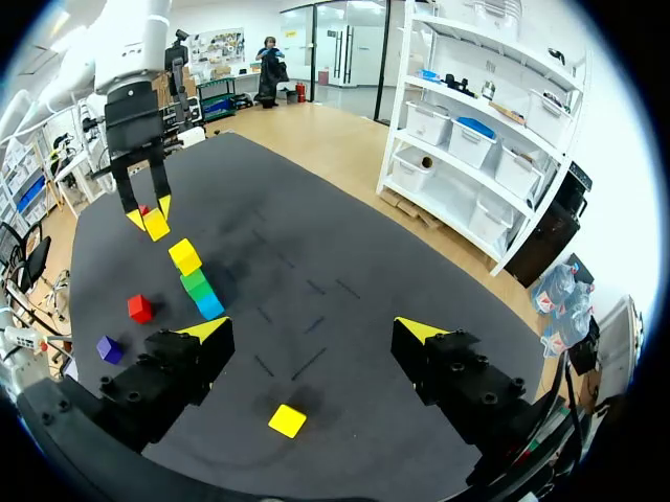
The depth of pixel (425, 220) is 145.3 centimeters.
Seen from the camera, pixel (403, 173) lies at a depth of 144.4 centimeters.
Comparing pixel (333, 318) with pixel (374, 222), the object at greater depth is pixel (374, 222).
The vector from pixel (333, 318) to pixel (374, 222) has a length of 21.2 centimeters.
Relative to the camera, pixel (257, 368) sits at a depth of 23.5 centimeters.
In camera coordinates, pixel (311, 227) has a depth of 40.2 centimeters.
